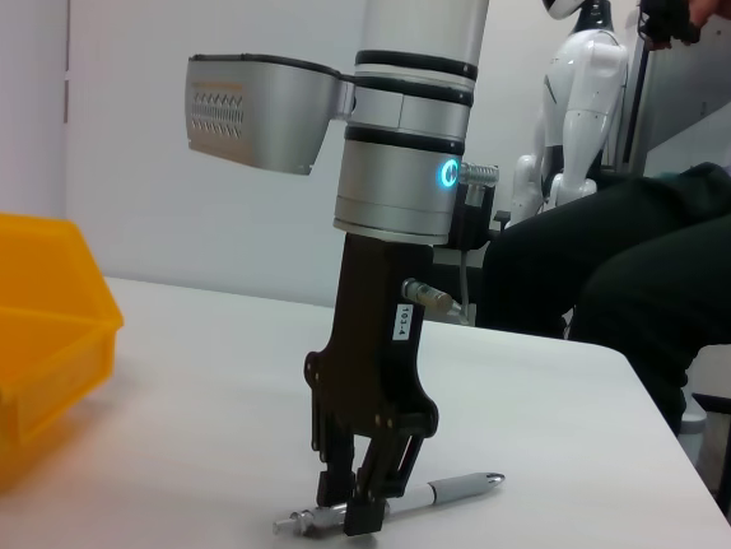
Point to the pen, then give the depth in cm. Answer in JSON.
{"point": [450, 489], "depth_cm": 44.2}
